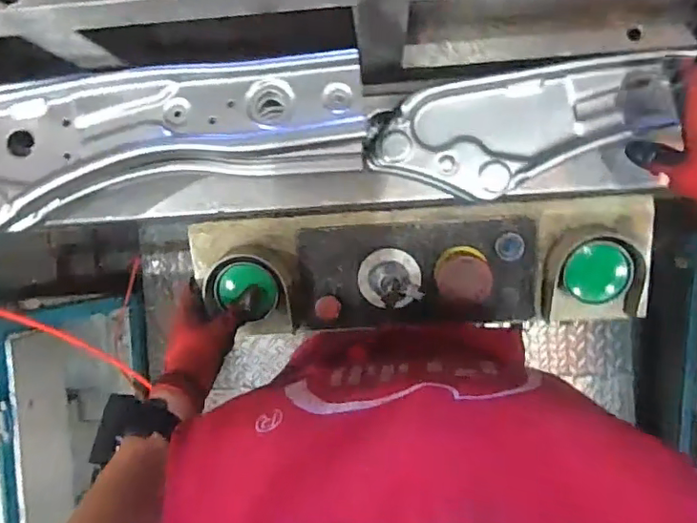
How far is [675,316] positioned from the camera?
1.390m

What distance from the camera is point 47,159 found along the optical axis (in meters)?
0.493

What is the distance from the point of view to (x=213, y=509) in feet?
0.807

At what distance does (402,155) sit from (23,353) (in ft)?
2.681

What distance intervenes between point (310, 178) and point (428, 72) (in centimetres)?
15.8

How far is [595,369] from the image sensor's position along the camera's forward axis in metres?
1.328

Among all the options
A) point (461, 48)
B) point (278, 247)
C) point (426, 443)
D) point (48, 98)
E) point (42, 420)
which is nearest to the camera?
point (426, 443)

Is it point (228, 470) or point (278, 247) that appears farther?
point (278, 247)

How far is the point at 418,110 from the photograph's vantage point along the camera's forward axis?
0.529 metres

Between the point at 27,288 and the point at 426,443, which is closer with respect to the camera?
the point at 426,443

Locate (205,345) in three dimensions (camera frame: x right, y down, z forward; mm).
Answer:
(-140, 82, 546)

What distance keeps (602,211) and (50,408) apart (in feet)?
3.304

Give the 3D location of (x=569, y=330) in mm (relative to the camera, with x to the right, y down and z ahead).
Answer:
(540, 169, 1358)

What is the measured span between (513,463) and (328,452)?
0.269 feet

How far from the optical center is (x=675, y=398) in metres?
1.370

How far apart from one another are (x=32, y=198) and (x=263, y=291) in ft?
0.760

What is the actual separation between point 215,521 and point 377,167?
393 mm

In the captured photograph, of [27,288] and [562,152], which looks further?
[27,288]

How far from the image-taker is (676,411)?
53.66 inches

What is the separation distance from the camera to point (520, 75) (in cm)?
52.2

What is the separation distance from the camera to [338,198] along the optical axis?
0.589m

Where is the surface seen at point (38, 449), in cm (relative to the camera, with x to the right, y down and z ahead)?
(-56.0, 33.9, 100.6)

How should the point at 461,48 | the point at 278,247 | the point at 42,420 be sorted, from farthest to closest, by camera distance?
1. the point at 42,420
2. the point at 278,247
3. the point at 461,48
